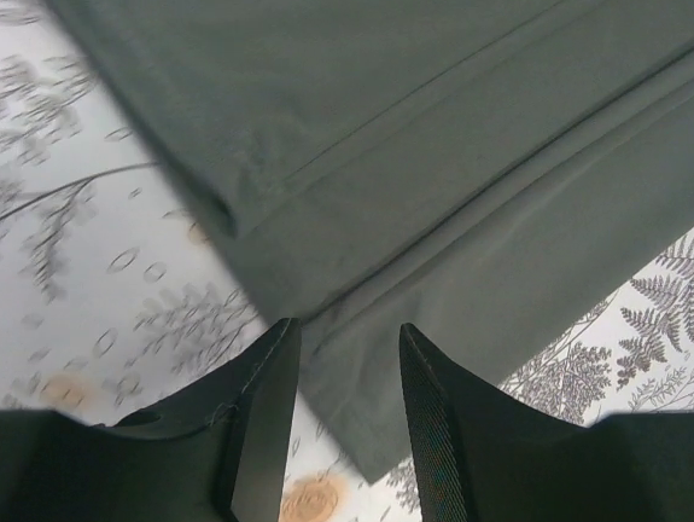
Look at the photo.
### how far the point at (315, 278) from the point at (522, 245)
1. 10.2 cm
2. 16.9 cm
1

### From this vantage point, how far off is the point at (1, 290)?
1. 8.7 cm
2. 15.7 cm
2

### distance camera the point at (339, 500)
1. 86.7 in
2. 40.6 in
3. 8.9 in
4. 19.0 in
3

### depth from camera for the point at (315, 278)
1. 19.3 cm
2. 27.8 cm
1

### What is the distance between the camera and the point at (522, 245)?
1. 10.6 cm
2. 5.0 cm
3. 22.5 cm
3

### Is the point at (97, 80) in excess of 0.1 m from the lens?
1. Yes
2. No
1

